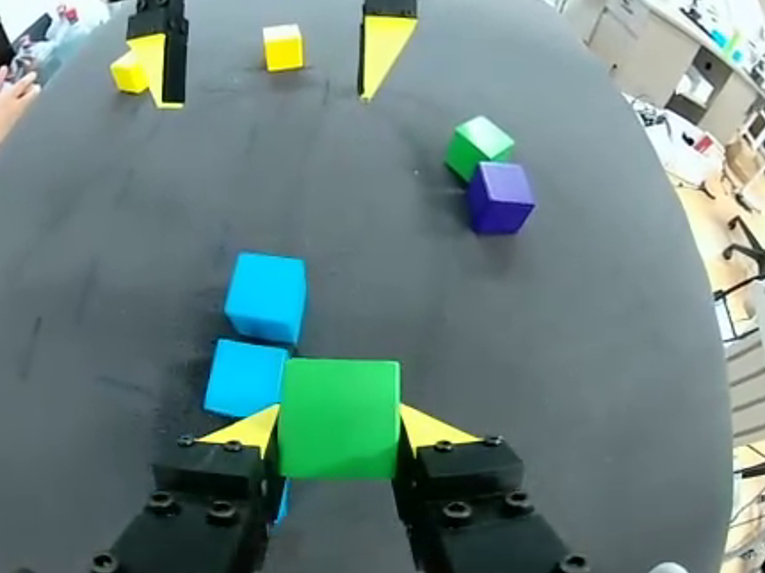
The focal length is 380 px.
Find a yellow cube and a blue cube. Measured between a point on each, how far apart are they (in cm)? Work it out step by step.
Yellow cube: pixel (281, 38), depth ≈ 26.5 cm
Blue cube: pixel (267, 287), depth ≈ 16.2 cm
Offset in the image plane ≈ 19.9 cm
Depth offset = 26.5 − 16.2 = 10.3 cm
Total distance = √(offset in the image plane² + depth offset²) = √(19.9² + 10.3²) = 22.4 cm
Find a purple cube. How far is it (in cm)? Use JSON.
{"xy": [500, 198], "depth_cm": 18.8}
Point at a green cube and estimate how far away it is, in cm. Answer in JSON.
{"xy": [338, 427], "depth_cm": 8.9}
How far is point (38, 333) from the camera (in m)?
0.17
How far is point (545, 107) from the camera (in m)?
0.28
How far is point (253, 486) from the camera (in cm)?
6.6
